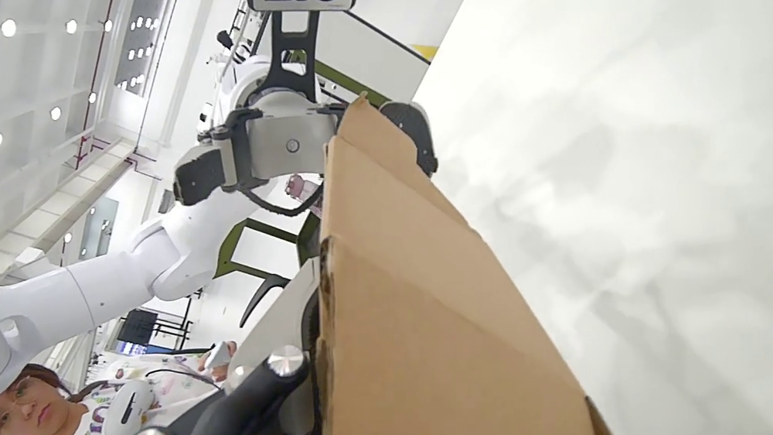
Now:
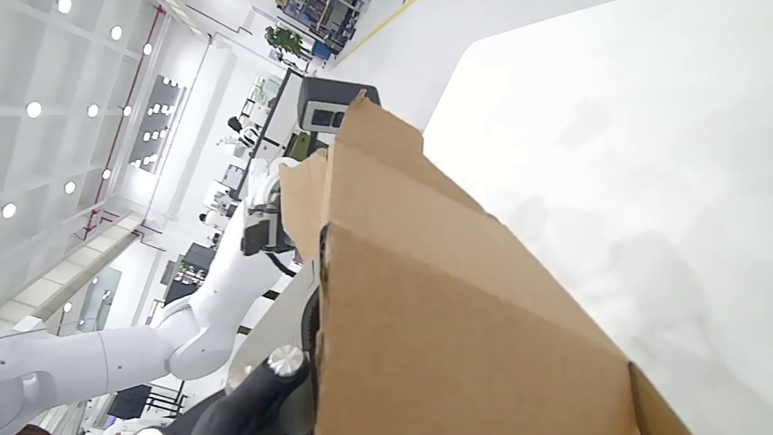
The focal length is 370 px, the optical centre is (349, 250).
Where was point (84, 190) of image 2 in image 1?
[71, 116]
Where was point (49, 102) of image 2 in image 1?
[25, 19]
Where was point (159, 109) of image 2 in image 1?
[143, 23]
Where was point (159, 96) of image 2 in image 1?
[142, 7]
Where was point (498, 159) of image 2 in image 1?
[527, 84]
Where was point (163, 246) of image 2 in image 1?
[158, 174]
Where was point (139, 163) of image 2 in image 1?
[126, 85]
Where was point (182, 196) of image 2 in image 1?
[174, 121]
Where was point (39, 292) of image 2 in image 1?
[37, 223]
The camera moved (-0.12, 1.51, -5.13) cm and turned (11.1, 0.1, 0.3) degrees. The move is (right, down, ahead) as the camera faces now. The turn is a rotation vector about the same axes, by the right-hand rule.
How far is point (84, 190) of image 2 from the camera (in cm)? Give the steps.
Match in image 1: (71, 116)
Lens distortion: too large to triangulate
Depth: about 599.3 cm
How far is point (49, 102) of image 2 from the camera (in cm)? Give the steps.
Match in image 1: (25, 19)
Lens distortion: too large to triangulate
Depth: about 461.5 cm
